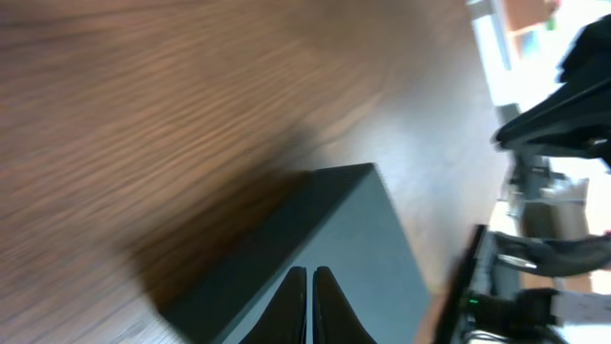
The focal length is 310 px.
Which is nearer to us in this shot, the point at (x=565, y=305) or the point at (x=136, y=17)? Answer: It looks like the point at (x=136, y=17) is nearer.
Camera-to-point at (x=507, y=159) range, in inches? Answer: 33.8 inches.
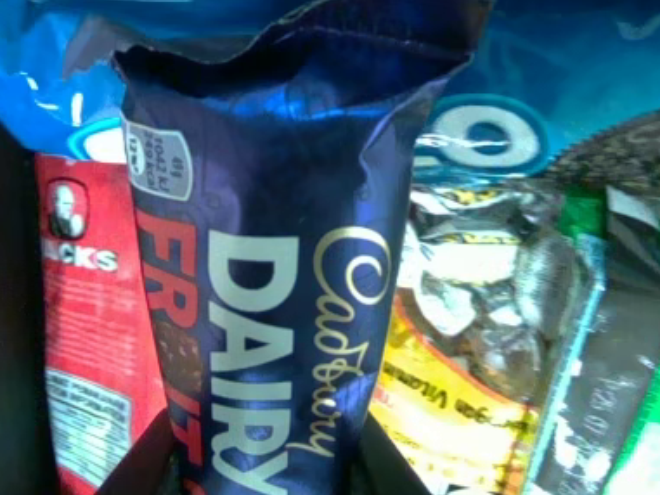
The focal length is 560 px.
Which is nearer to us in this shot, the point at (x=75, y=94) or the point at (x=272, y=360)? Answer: It looks like the point at (x=272, y=360) is nearer.
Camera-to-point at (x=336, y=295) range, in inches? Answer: 2.5 inches.
